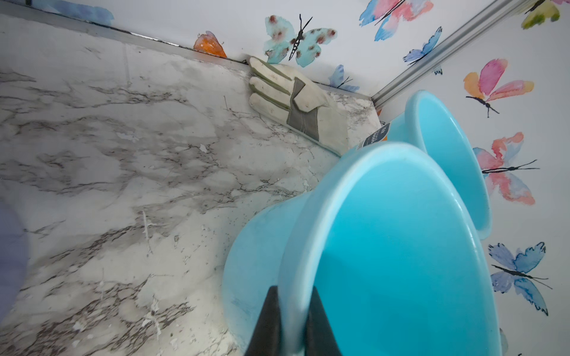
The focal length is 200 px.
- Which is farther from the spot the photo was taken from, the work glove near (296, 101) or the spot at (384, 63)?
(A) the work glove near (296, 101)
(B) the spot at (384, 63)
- B
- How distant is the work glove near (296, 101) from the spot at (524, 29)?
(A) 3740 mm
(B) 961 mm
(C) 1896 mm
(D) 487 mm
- D
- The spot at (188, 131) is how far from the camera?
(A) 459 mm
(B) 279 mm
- B
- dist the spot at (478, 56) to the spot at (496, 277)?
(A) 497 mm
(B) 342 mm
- A
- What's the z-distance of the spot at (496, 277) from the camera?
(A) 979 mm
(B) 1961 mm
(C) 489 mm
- C
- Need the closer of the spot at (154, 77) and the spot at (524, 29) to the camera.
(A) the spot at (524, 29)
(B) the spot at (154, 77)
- B
